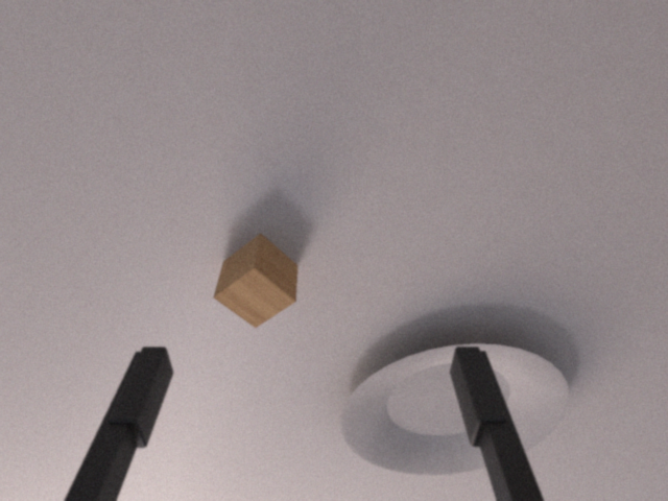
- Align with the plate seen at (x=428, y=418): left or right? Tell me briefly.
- Right.
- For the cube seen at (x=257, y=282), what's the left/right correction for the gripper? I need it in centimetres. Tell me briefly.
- I'd say 2.9 centimeters left.
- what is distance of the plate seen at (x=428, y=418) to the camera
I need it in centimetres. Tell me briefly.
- About 32.1 centimeters from the camera.
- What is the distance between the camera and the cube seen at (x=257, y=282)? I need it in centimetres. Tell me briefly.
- I'd say 20.6 centimeters.
